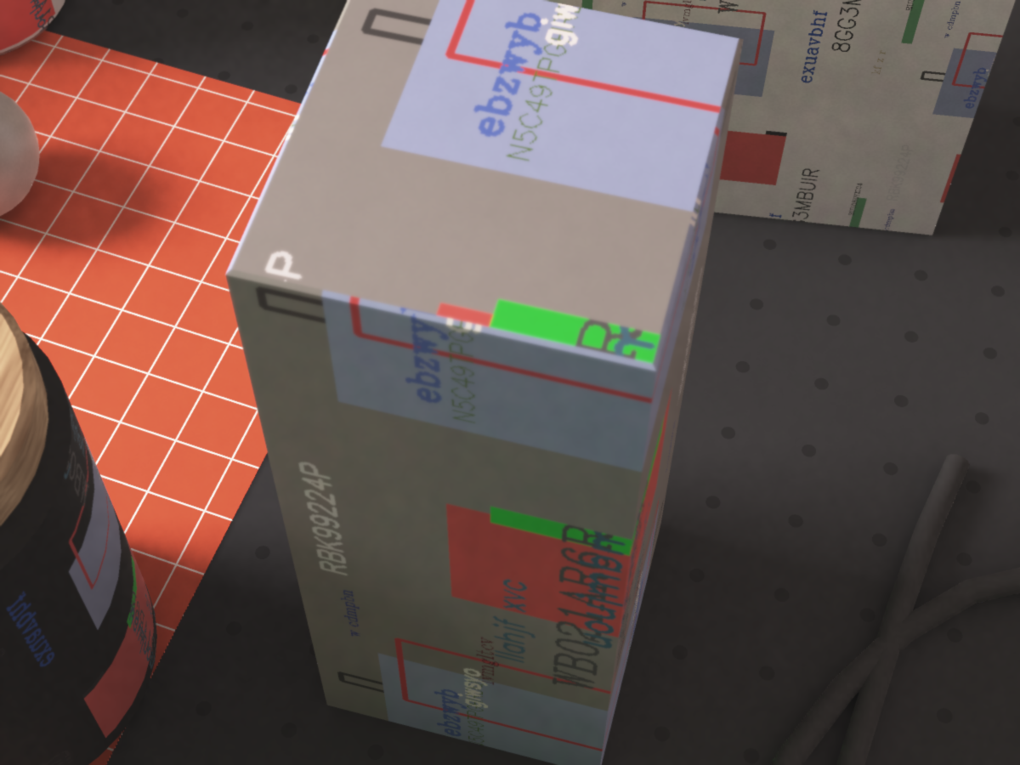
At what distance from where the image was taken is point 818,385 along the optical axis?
49.1cm

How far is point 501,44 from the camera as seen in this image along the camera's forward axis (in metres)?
0.304

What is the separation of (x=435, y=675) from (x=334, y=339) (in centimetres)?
13.9

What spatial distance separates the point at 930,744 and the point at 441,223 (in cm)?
22.7

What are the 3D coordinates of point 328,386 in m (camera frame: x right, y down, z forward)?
(-0.032, 0.001, 0.298)

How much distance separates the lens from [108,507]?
0.390 meters

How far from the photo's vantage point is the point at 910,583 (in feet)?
1.474

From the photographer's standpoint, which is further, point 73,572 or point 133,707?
point 133,707

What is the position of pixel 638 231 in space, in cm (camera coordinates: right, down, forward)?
(2.2, -2.5, 28.1)

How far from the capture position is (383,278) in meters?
0.275

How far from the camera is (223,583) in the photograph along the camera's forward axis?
45.6cm

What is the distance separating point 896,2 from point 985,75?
0.037 metres

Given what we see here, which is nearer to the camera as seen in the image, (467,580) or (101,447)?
(467,580)

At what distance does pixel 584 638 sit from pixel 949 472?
155 mm

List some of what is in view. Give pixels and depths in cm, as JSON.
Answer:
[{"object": "box", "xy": [483, 351], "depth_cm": 27.5}]

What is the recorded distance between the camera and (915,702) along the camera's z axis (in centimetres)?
43.8

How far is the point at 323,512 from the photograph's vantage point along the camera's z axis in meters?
0.341

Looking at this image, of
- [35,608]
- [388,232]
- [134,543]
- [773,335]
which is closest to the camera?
[388,232]
